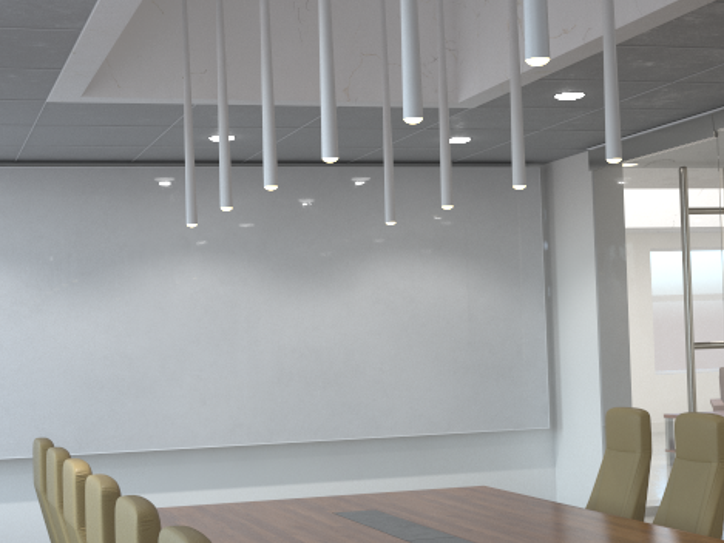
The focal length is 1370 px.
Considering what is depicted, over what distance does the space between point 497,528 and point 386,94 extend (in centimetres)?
333

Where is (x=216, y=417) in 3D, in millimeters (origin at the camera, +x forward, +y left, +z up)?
(11942, 1275, -1281)

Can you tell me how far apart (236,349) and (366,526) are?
16.8 ft

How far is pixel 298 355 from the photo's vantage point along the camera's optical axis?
12.2 meters

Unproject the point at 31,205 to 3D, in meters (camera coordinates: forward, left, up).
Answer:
(11.55, 2.81, 0.56)

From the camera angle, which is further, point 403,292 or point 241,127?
point 403,292

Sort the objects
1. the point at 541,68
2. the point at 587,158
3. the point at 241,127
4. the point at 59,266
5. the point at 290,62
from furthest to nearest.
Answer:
1. the point at 587,158
2. the point at 59,266
3. the point at 241,127
4. the point at 290,62
5. the point at 541,68

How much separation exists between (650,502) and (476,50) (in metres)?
4.35

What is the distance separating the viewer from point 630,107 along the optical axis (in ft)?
33.3

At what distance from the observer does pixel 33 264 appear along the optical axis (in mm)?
11526

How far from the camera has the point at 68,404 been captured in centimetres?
1154

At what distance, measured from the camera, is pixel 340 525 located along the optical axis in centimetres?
717

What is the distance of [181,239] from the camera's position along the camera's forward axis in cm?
1194

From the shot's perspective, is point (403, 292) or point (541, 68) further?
point (403, 292)

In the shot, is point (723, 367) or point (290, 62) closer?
point (290, 62)

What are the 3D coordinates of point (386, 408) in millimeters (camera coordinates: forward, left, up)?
(12444, -223, -1245)

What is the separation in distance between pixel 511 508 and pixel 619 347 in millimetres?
4491

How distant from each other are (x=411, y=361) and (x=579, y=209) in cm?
208

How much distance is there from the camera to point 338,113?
9879 millimetres

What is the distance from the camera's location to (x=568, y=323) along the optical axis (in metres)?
12.9

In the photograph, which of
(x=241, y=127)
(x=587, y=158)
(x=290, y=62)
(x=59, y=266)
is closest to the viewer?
(x=290, y=62)

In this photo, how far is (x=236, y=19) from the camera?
29.9ft

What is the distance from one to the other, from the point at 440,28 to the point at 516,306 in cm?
517
